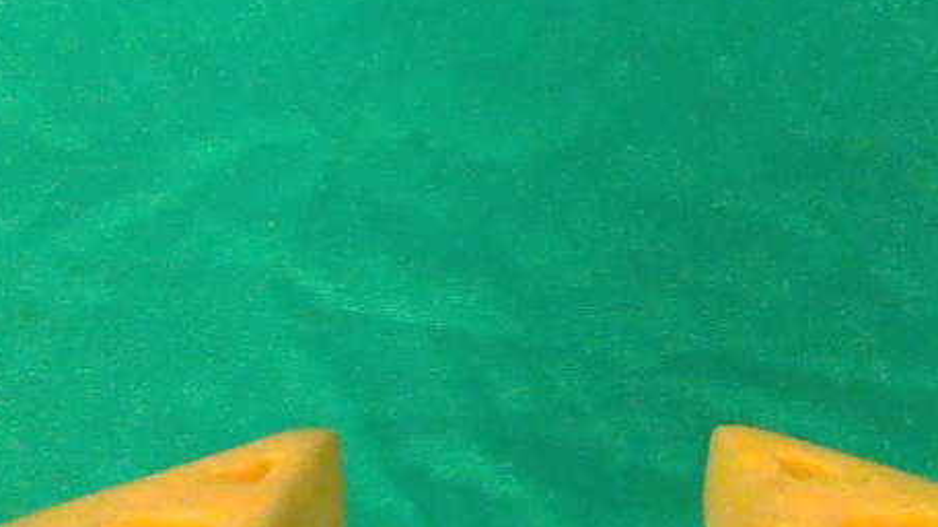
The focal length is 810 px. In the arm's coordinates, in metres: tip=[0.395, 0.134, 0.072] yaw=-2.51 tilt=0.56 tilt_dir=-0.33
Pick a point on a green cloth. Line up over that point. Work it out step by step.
Green cloth: at (523, 81)
Where the gripper would land: (621, 363)
Offset right in the picture ~ -0.018 m
Offset up in the picture ~ 0.050 m
Picture right, in the arm's axes = (cos(yaw), sin(yaw)) = (cos(-2.51), sin(-2.51)) = (-0.807, -0.590)
Picture up, in the arm's axes = (-sin(yaw), cos(yaw)) = (0.590, -0.807)
Move = offset right * picture right + offset up * picture up = -0.018 * (-0.807, -0.590) + 0.050 * (0.590, -0.807) = (0.044, -0.030) m
Target = tip + move = (0.395, 0.134) + (0.044, -0.030) = (0.439, 0.104) m
Length of the move = sqrt(0.044**2 + (-0.030)**2) = 0.053 m
Lined up before moving (within 0.02 m)? 0.053 >= 0.02, so no
